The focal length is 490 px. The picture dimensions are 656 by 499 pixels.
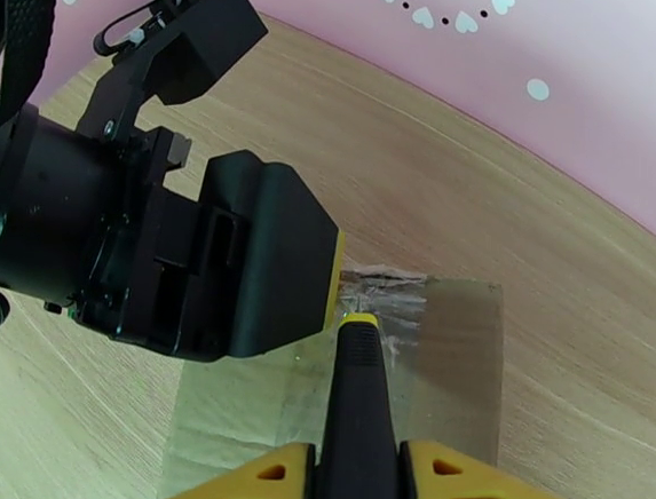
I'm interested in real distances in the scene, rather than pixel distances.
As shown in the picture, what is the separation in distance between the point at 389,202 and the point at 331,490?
0.363 m

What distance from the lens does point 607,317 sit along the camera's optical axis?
14.59 inches

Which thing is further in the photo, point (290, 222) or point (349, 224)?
point (349, 224)

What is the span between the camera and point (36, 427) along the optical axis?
0.317m

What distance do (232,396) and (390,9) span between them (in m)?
0.384

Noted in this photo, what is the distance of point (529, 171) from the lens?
0.439 meters

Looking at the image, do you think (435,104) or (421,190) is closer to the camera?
(421,190)

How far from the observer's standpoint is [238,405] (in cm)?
33.5

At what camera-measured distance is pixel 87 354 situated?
0.350 metres

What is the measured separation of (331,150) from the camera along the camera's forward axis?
0.443 m

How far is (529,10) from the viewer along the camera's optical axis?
0.343 meters

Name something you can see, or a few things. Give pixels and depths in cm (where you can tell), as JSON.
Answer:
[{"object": "utility knife", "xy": [358, 405], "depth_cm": 9.1}, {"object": "clear tape", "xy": [417, 323]}]

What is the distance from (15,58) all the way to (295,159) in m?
0.365

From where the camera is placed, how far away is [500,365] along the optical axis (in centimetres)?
35.3

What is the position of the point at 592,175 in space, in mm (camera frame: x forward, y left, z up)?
(423, -263, 71)

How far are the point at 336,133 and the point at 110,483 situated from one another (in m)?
0.371

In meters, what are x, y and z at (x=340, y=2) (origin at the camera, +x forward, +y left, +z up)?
(0.468, -0.011, 0.264)

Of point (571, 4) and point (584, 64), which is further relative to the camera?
point (584, 64)
